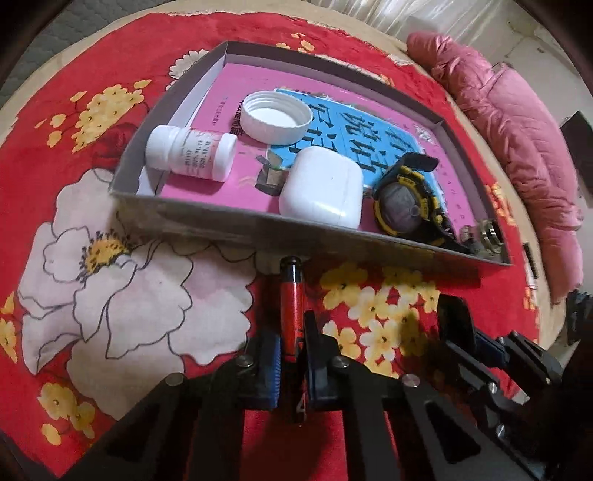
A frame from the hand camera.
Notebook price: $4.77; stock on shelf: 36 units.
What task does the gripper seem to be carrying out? Picking up a pen
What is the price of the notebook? The notebook costs $4.77.
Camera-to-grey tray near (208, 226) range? about 0.092m
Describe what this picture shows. A black gripper is closing around a slim red and black object on a red floral cloth, in front of a grey box holding a watch, a white case, a small bottle and a white lid.
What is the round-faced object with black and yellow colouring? It is a wristwatch.
